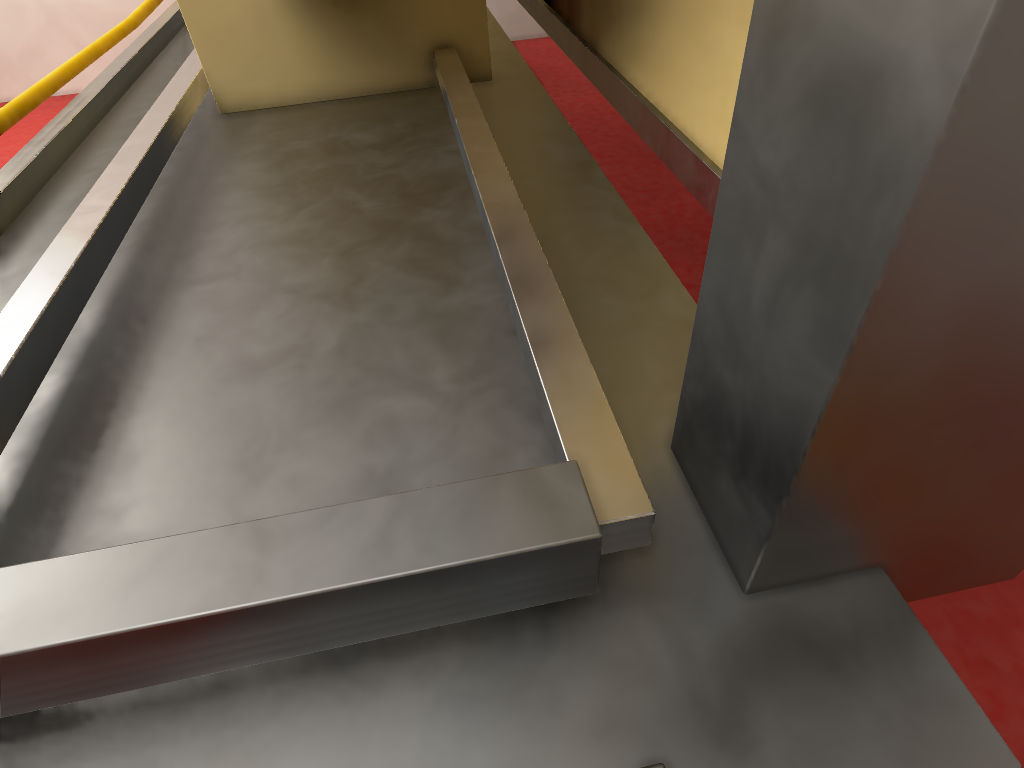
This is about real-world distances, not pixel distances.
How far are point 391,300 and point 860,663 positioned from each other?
0.480 meters

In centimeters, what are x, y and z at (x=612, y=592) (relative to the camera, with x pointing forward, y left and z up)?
(36.7, -6.2, -12.8)

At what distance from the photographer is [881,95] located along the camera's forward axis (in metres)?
0.191

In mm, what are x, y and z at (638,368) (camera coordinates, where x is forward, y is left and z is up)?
(510, -108, 13)

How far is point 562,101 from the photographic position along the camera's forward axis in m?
3.356

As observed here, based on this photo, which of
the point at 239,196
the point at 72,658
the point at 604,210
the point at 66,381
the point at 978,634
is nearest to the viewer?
the point at 72,658

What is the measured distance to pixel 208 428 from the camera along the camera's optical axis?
1.607 ft

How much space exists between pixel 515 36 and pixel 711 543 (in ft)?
15.345

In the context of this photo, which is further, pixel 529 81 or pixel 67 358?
pixel 529 81

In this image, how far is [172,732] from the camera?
1.065ft

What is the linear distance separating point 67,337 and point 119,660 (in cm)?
43.3

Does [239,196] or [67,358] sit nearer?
[67,358]

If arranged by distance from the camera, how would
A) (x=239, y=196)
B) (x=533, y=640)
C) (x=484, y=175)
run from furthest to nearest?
1. (x=239, y=196)
2. (x=484, y=175)
3. (x=533, y=640)

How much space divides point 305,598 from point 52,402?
398 mm

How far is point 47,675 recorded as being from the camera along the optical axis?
286mm

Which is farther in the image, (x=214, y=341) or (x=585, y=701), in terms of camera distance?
(x=214, y=341)

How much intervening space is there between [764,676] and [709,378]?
0.167m

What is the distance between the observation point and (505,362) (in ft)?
1.726

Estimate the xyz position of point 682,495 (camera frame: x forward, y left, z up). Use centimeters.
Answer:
(41.5, -11.8, -7.7)

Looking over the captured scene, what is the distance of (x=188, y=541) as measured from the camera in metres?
0.306

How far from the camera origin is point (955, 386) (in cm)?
25.5

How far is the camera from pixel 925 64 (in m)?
0.173

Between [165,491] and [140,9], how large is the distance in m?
1.646
